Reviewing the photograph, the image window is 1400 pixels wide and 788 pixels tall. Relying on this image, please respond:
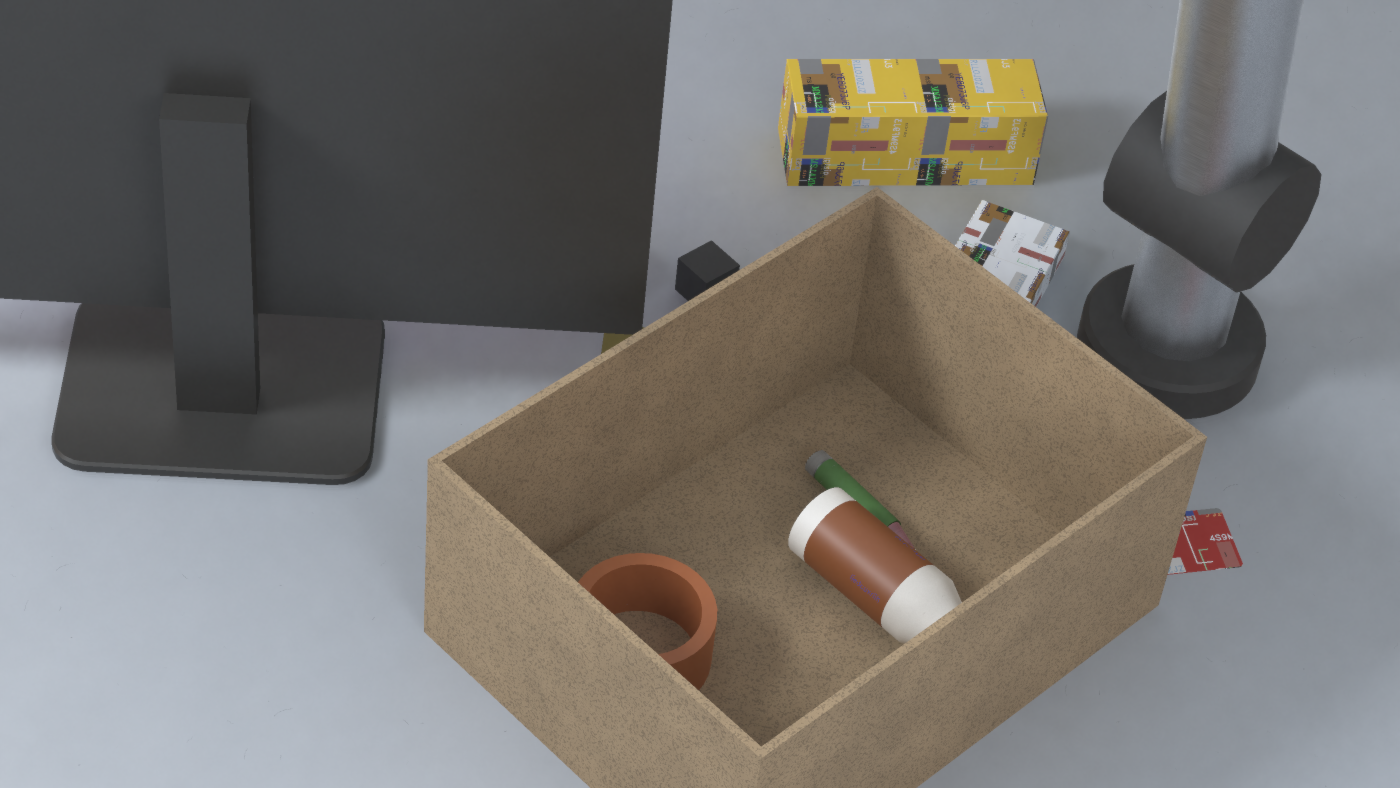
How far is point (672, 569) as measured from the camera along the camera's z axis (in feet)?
6.769

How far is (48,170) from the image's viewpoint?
205.4cm

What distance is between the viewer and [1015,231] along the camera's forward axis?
234.6 cm

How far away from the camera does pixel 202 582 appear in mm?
2090

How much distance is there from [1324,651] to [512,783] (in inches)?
22.11

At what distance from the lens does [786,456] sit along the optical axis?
2.206m

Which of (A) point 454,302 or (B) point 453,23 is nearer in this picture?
(B) point 453,23

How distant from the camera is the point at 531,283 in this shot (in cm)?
212.8

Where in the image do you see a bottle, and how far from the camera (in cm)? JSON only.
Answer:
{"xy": [871, 565], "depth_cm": 207.7}

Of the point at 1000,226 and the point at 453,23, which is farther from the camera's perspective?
the point at 1000,226

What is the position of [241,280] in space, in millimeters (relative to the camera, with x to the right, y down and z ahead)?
(-305, -75, 2089)

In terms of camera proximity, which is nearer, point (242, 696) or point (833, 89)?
point (242, 696)

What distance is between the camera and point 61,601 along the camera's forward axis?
207.0cm

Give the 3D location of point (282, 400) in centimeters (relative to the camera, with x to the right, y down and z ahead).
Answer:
(-29.2, 0.5, 219.5)

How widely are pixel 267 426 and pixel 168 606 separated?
6.49 inches

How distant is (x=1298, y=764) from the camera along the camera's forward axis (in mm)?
2057

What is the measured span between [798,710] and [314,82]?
20.18 inches

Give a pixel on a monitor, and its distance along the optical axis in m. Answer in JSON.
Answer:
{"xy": [311, 205], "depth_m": 2.076}
